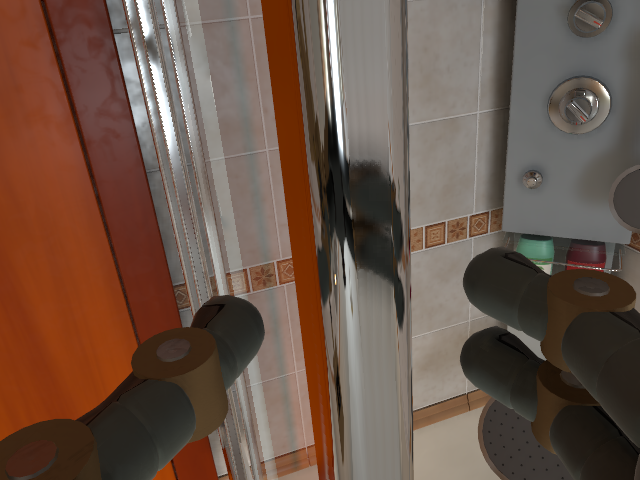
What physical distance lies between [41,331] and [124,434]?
2.881ft

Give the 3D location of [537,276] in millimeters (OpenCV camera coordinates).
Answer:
(39, 7, 96)

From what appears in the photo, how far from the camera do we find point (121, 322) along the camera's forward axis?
2.921 feet

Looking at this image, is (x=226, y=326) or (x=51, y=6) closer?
(x=226, y=326)

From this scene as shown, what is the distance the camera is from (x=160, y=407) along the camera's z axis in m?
0.088

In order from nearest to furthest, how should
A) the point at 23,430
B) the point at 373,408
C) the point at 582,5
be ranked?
the point at 23,430, the point at 373,408, the point at 582,5

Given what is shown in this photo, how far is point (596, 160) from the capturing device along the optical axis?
35.34 inches

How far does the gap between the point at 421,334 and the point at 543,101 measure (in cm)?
52.5

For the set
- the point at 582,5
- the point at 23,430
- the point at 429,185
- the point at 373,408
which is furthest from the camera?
the point at 429,185

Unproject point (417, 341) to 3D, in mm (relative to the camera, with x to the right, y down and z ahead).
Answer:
(209, 217, 1150)

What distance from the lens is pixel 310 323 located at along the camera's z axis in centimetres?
12.6

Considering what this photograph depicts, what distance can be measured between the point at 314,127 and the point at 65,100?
750mm

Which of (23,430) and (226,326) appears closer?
(23,430)

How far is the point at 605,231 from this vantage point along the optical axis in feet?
3.084

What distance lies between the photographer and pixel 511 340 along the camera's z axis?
11.2cm

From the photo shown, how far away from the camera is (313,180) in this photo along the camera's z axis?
101 millimetres

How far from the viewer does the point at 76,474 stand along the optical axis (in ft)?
0.242

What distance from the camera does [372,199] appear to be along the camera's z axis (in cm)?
10.2

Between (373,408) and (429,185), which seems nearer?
(373,408)

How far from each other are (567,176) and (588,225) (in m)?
0.098

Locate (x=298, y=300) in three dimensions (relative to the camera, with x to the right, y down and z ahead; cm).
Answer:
(-0.5, 1.5, 13.3)

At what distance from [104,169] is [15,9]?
228mm

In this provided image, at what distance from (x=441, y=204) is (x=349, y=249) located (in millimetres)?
958
